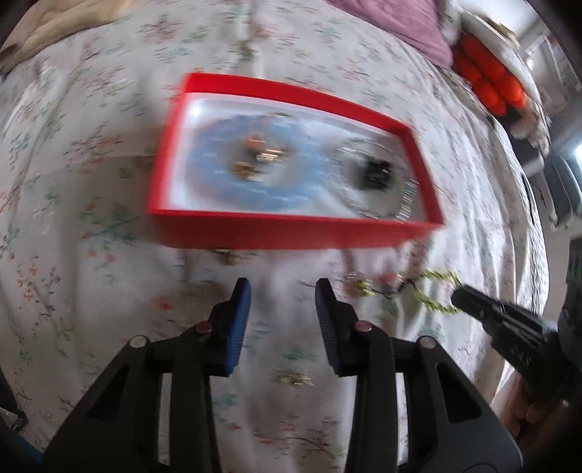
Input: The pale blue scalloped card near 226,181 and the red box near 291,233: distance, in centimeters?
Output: 4.1 centimetres
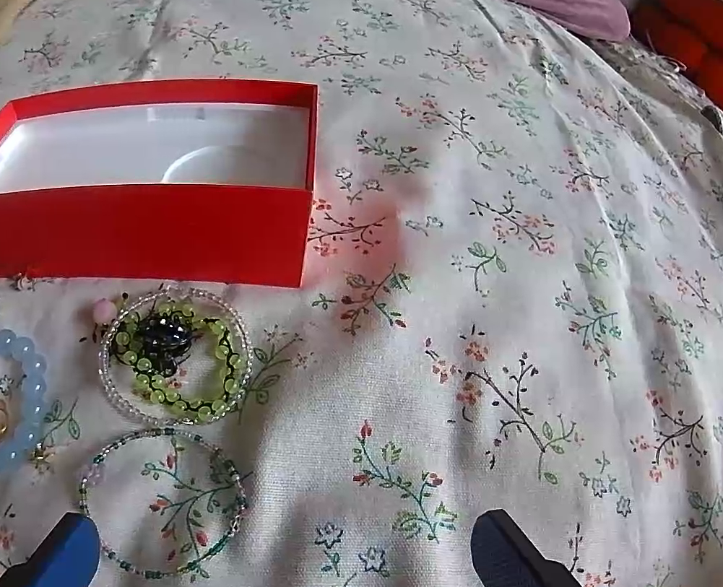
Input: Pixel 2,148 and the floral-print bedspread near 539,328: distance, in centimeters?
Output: 29.7 centimetres
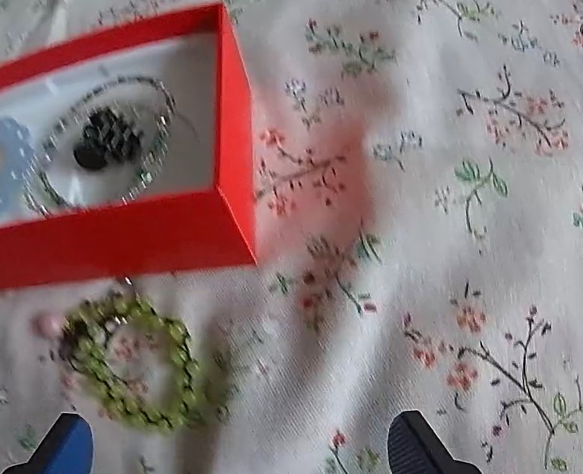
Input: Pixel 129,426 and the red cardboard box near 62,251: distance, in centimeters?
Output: 7.2 centimetres
